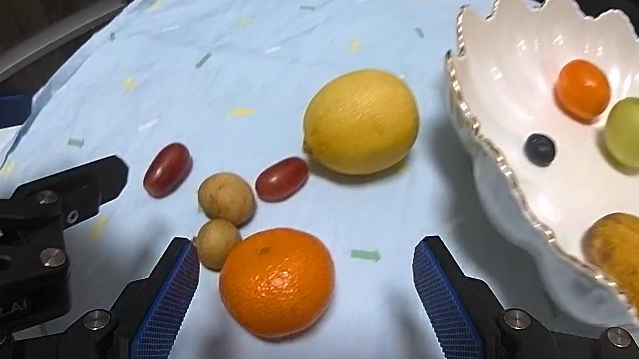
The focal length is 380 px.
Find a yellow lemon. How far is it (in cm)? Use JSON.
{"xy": [360, 122], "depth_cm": 18.0}
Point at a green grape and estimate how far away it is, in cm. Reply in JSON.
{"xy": [634, 131], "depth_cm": 17.7}
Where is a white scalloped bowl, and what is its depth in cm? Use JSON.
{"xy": [498, 184], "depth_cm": 13.1}
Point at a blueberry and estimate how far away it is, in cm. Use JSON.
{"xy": [540, 148], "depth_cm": 20.0}
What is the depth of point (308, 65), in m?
0.27
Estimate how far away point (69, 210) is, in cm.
10.8
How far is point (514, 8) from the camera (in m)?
0.24
